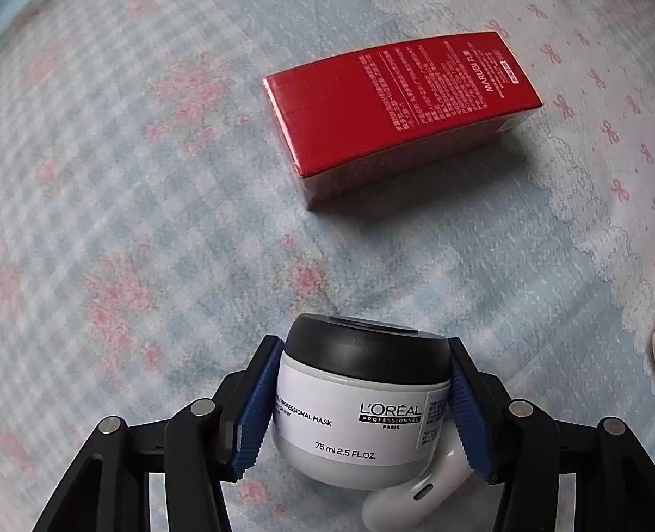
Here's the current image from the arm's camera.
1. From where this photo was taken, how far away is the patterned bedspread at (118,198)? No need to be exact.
about 137 millimeters
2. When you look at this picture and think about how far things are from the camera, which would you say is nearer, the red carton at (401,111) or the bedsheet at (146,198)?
the red carton
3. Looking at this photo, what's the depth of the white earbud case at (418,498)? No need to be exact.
about 95 millimeters
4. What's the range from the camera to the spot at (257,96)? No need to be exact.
about 141 millimeters
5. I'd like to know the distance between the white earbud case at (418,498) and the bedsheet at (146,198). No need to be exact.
about 166 millimeters
